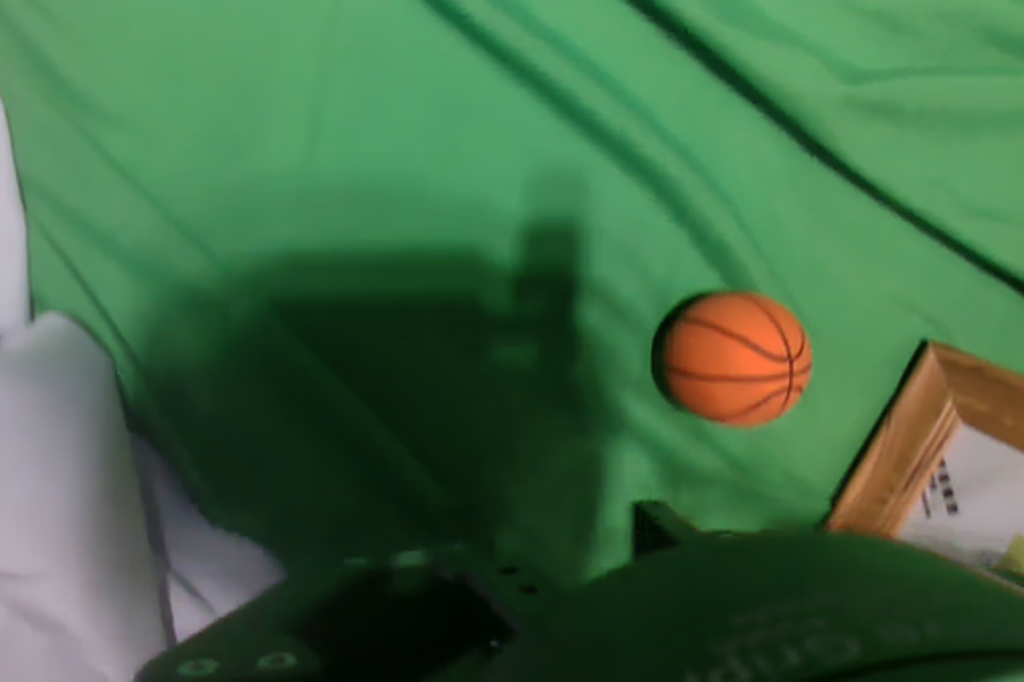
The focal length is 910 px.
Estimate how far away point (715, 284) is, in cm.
42.3
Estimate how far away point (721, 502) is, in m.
0.45
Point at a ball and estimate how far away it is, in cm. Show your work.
Pixel: (737, 347)
Edges: (737, 292), (737, 425)
Size in pixels = 425 - 292 = 133 px
Real size: about 5.7 cm
Depth = focal length * real size / size in pixels = 910 * 5.7 / 133 = 39.0 cm
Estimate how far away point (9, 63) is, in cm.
37.4
